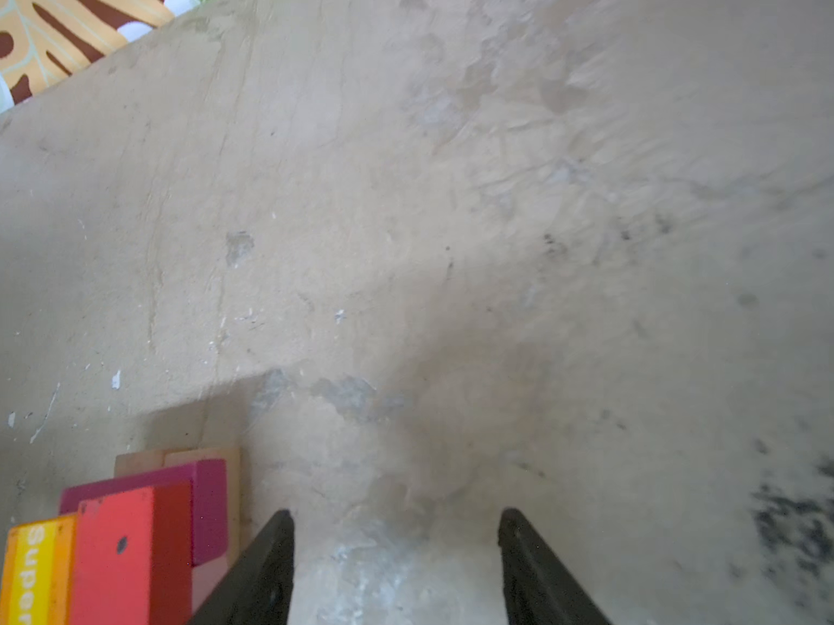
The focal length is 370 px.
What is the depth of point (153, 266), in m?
0.192
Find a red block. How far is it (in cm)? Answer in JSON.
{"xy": [132, 567], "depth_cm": 10.1}
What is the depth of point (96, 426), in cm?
17.6
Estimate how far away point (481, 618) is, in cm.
11.2
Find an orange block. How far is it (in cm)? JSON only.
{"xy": [38, 553], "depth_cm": 11.2}
